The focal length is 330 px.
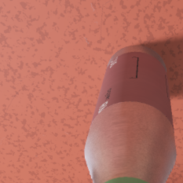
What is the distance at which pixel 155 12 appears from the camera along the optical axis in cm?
24.4

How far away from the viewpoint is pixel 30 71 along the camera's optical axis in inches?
11.07

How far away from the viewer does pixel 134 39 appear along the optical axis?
0.256m

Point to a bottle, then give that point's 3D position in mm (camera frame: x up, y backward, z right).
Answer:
[130,149], at (-26, -148, 18)

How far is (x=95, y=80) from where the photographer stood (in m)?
0.276

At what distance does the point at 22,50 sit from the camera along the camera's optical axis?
27.4cm
